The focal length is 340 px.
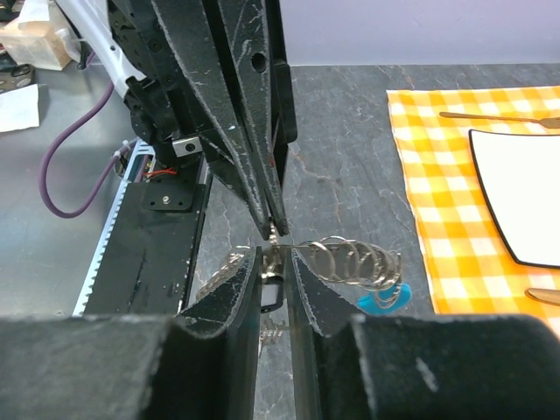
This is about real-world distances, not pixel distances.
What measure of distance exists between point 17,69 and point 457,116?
0.818 metres

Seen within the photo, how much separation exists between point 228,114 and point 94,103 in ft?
1.882

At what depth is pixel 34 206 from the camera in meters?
0.492

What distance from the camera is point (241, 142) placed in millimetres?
157

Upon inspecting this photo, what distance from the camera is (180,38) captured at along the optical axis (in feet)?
0.490

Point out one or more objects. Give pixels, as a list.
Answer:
- key (270, 293)
- keyring (350, 261)
- blue segment (385, 301)

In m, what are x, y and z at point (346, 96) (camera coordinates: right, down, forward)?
(0.119, -0.199, 0.594)

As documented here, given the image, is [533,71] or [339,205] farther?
[533,71]

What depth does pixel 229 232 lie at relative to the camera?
1.488ft

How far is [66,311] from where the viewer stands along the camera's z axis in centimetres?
40.3

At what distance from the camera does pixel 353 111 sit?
0.572 m

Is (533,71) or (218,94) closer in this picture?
(218,94)

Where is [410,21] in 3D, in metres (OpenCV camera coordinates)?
(0.248, -0.356, 0.636)

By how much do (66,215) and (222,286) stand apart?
0.399 metres

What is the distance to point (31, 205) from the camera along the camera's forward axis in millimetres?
493

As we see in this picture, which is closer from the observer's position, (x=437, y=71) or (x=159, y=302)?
(x=159, y=302)

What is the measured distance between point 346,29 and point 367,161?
1.012 feet

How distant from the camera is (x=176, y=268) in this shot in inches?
16.80
